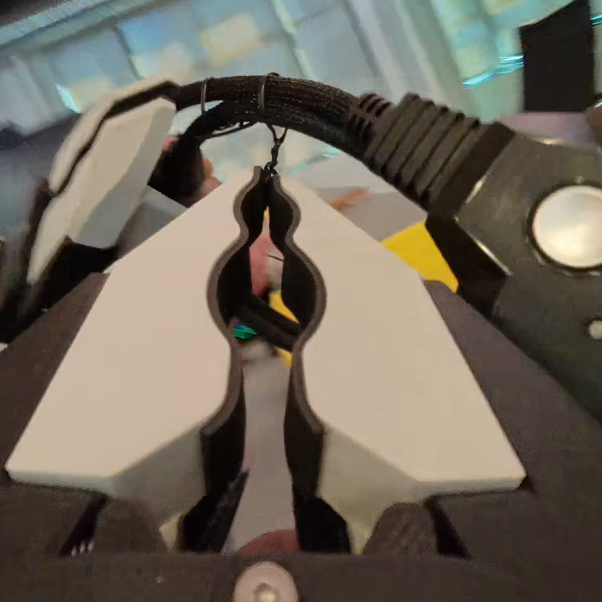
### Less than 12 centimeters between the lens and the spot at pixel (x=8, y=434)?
Yes.

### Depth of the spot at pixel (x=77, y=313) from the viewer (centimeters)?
The depth of the spot at pixel (x=77, y=313) is 8 centimeters.

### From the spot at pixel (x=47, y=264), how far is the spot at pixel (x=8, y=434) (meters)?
The distance from the spot at pixel (x=47, y=264) to the spot at pixel (x=8, y=434) is 0.13 meters.

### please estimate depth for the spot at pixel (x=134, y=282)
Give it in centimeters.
From the lens, the spot at pixel (x=134, y=282) is about 9 centimeters away.

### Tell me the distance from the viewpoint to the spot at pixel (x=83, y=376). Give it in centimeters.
From where the picture was taken, the spot at pixel (x=83, y=376) is about 8 centimeters away.

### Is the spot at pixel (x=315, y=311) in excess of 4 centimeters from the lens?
Yes.

